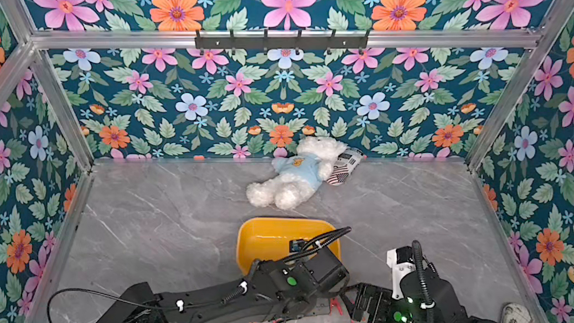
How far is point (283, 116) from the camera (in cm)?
114.4
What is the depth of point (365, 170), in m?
1.208
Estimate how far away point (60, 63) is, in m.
1.019
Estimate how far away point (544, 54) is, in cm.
96.2
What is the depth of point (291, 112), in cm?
114.1
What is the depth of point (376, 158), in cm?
126.1
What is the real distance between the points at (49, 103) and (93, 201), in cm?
28.3
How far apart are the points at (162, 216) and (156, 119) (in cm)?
27.6
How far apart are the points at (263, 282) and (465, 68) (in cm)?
81.3
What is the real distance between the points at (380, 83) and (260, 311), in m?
0.751
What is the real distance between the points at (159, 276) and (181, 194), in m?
0.258
